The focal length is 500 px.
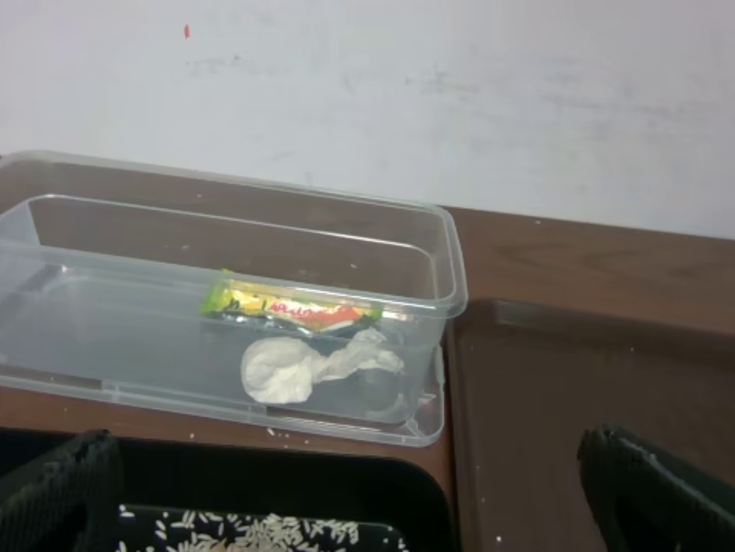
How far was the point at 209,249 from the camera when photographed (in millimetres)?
392

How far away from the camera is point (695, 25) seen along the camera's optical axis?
0.512 metres

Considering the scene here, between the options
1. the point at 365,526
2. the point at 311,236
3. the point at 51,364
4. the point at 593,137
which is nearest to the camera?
the point at 365,526

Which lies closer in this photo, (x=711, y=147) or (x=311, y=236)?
(x=311, y=236)

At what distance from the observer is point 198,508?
247 mm

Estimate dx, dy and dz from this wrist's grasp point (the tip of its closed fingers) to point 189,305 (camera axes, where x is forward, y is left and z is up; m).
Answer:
(0.173, 0.093, 0.018)

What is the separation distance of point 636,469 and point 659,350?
396 mm

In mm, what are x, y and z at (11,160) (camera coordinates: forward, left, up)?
(335, 250, 81)

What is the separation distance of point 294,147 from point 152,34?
0.190 m

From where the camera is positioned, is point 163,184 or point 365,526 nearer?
point 365,526

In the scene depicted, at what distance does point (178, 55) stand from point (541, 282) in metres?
0.448

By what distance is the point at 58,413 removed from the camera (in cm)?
28.7

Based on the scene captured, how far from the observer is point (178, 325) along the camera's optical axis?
0.278 m

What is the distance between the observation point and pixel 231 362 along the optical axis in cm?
29.3

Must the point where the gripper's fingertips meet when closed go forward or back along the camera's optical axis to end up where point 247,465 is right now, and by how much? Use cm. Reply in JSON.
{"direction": "forward", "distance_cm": 14.5}

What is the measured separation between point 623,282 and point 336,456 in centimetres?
39.0

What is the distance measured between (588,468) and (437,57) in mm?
512

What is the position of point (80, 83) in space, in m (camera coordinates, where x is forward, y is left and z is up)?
(0.544, 0.324, 0.217)

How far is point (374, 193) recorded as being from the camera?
24.06 inches

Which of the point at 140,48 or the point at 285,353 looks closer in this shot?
the point at 285,353

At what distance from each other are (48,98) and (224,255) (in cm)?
35.3

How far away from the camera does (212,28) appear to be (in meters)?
0.515

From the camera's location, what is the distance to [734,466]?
320 mm

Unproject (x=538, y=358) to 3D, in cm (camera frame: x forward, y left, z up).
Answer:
(38.8, -13.1, -6.3)

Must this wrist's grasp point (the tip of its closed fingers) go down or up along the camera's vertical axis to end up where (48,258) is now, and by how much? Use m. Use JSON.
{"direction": "up", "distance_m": 0.043}

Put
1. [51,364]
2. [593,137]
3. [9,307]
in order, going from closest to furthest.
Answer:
[9,307], [51,364], [593,137]

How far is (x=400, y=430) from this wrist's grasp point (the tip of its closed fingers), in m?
0.221
